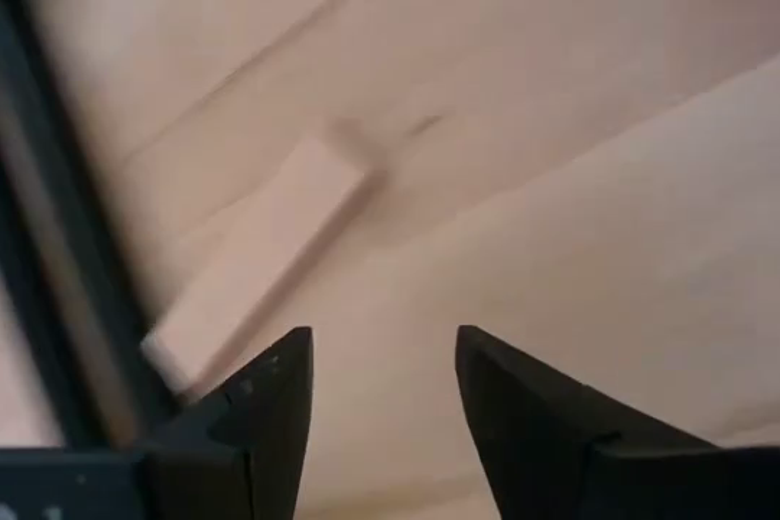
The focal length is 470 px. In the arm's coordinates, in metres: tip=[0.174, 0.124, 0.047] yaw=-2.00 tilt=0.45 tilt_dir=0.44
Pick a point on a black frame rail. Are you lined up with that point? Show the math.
Black frame rail: pixel (83, 243)
Spot straight below the gripper: (433, 309)
Offset right in the image ~ -0.151 m
Offset up in the image ~ 0.022 m
Image right, in the arm's axes = (cos(yaw), sin(yaw)) = (cos(-2.00), sin(-2.00)) = (-0.416, -0.909)
Image up, in the arm's axes = (-sin(yaw), cos(yaw)) = (0.909, -0.416)
Move = offset right * image right + offset up * image up = -0.151 * (-0.416, -0.909) + 0.022 * (0.909, -0.416) = (0.083, 0.128) m
Goal = tip + move = (0.174, 0.124) + (0.083, 0.128) = (0.257, 0.252) m
Length of the move = sqrt(0.083**2 + 0.128**2) = 0.153 m
Lined up (within 0.02 m)? 0.153 >= 0.02, so no
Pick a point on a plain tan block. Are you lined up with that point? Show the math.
Plain tan block: pixel (263, 253)
Spot straight below the gripper: (433, 309)
Offset right in the image ~ -0.063 m
Offset up in the image ~ 0.018 m
Image right, in the arm's axes = (cos(yaw), sin(yaw)) = (cos(-2.00), sin(-2.00)) = (-0.416, -0.909)
Image up, in the arm's axes = (-sin(yaw), cos(yaw)) = (0.909, -0.416)
Move = offset right * image right + offset up * image up = -0.063 * (-0.416, -0.909) + 0.018 * (0.909, -0.416) = (0.043, 0.050) m
Goal = tip + move = (0.174, 0.124) + (0.043, 0.050) = (0.217, 0.174) m
Length of the move = sqrt(0.043**2 + 0.050**2) = 0.066 m
Lined up (within 0.02 m)? 0.066 >= 0.02, so no
